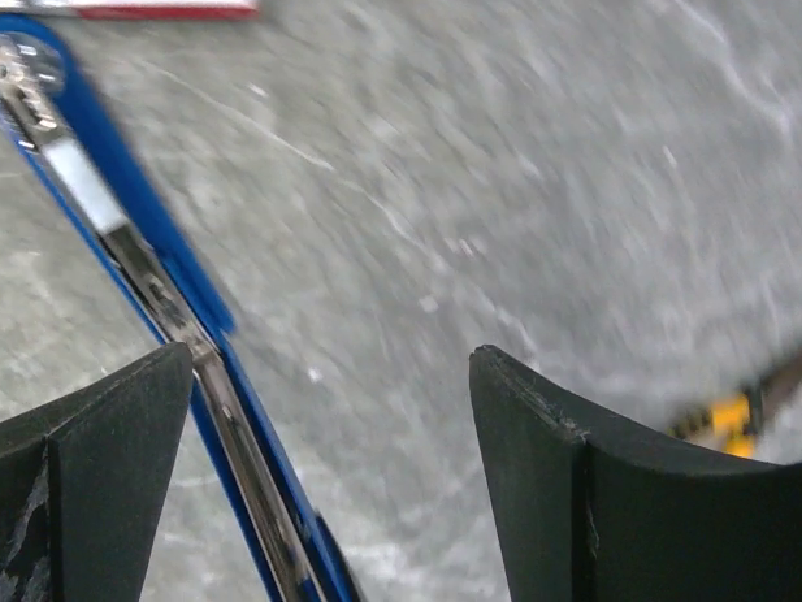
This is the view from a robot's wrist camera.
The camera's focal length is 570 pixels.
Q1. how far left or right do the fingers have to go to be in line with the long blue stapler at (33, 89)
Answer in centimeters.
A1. For the long blue stapler at (33, 89): 11.1 centimeters left.

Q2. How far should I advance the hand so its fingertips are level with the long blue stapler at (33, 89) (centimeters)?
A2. Roughly 10.4 centimeters ahead of the tips.

